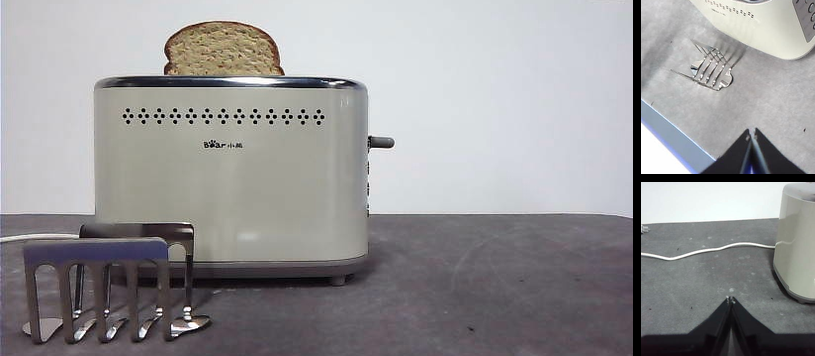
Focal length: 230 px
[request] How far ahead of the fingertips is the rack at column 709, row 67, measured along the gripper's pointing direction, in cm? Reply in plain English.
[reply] 36.5cm forward.
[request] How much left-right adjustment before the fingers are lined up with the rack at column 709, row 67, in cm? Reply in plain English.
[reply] Approximately 9.1cm to the left.
